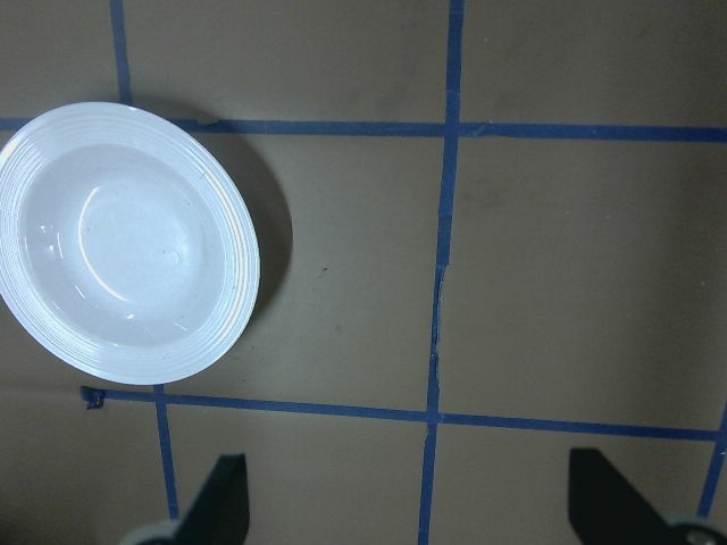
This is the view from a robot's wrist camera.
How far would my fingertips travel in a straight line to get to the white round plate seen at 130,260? 0.353m
